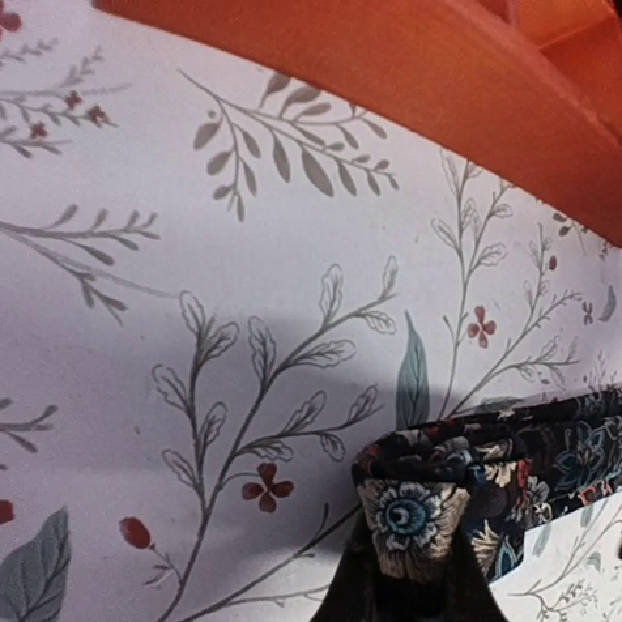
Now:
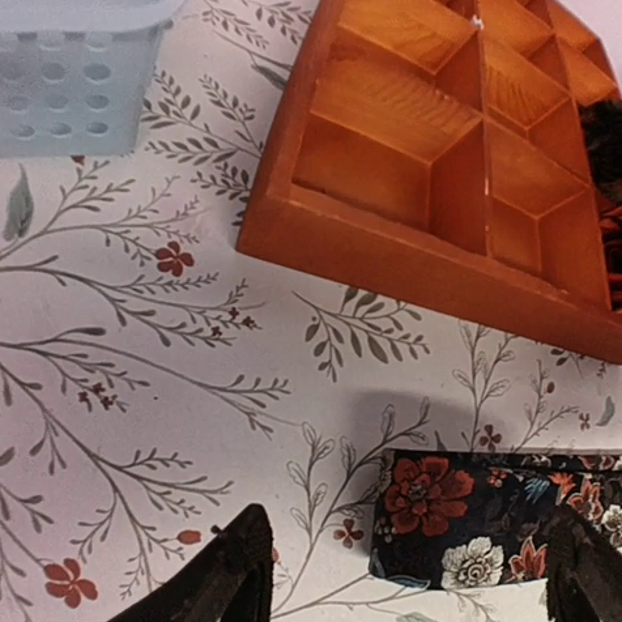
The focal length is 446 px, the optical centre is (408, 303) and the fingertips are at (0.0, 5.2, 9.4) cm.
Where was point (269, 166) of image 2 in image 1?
out of view
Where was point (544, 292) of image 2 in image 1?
[583, 106]
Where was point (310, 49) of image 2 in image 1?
out of view
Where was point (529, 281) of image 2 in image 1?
[565, 85]
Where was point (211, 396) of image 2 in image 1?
[16, 245]
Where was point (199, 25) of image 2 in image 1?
out of view
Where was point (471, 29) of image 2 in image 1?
out of view
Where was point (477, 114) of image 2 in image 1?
out of view
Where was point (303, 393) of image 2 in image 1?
[184, 239]
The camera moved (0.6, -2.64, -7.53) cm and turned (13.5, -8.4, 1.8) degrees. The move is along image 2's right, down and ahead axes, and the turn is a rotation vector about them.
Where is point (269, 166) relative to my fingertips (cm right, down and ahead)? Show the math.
Match in image 1: out of view, so can't triangulate
Depth by eye: about 14.7 cm
Right of the camera: about -4.9 cm
Down from the camera: about -4.8 cm
Offset = (right, down, depth) - fingertips = (-4.9, -4.8, 14.7) - (0.0, 5.2, 9.4) = (-4.9, -10.0, 5.3) cm
Is that point where the fingertips would close? no
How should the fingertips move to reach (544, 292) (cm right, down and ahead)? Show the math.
Match in image 1: (583, 106)
Lens distortion: too large to triangulate
Depth by eye: about 19.0 cm
Right of the camera = (x - centre x) * depth / focal length = (544 - 408) * 19.0 / 446 = 5.8 cm
Down from the camera = (y - centre y) * depth / focal length = (292 - 303) * 19.0 / 446 = -0.5 cm
Offset = (right, down, depth) - fingertips = (5.8, -0.5, 19.0) - (0.0, 5.2, 9.4) = (5.8, -5.7, 9.6) cm
Is that point where the fingertips would close? no
